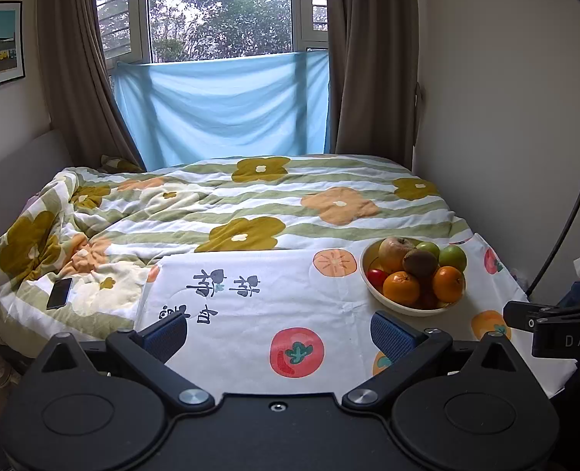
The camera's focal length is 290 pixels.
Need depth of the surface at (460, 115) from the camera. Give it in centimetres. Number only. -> 108.9
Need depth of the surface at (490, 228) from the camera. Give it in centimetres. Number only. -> 100.9
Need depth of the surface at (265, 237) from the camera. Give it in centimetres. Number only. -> 90.9
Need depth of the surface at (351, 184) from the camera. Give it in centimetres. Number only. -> 122.7
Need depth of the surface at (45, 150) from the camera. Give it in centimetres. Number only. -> 109.5
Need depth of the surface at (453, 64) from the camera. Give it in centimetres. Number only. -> 102.6
